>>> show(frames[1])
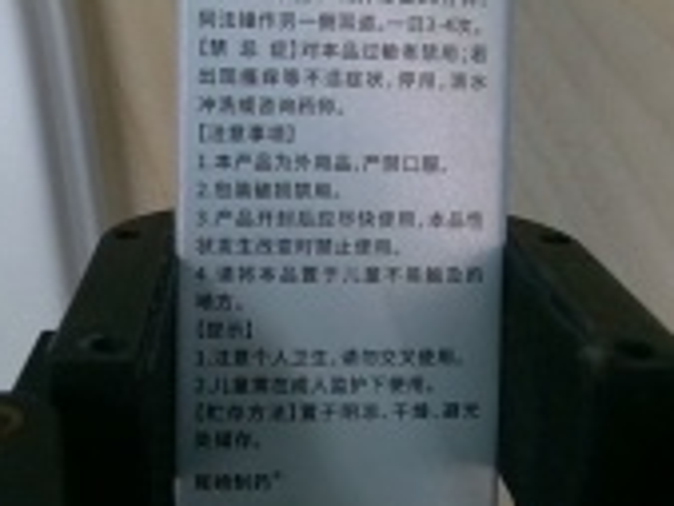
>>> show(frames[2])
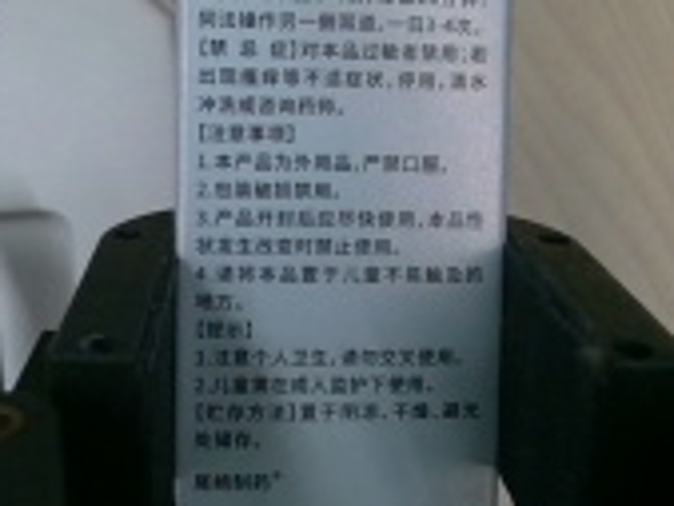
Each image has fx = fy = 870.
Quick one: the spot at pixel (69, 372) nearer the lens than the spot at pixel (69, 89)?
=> Yes
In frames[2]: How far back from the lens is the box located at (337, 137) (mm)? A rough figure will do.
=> 91 mm
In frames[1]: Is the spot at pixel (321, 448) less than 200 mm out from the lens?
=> Yes
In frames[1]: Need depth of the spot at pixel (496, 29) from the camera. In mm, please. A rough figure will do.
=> 91 mm
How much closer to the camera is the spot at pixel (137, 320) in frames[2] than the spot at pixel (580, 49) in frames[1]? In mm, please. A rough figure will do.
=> 107 mm
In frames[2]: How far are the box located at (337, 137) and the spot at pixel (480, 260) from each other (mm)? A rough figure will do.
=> 20 mm
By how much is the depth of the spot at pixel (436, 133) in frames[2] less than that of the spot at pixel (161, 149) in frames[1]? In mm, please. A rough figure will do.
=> 81 mm
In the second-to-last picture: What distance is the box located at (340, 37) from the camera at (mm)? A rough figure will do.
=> 89 mm
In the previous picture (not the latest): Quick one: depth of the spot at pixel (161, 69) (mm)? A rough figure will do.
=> 172 mm
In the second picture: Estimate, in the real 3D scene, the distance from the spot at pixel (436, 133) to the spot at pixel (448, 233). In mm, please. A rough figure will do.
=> 11 mm
